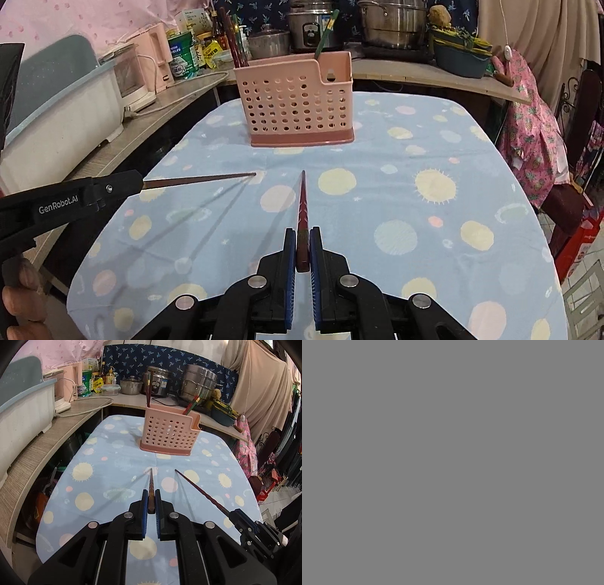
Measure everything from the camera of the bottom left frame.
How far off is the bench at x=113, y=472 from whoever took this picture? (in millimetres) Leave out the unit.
298

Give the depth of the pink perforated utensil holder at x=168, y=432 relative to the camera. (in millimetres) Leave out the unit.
340

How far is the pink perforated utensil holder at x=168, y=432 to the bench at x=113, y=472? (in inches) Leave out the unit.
7.8

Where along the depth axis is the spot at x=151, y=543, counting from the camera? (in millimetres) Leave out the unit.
189

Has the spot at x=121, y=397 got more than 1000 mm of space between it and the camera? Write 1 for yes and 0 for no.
0

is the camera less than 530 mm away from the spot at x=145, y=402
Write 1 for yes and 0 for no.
0

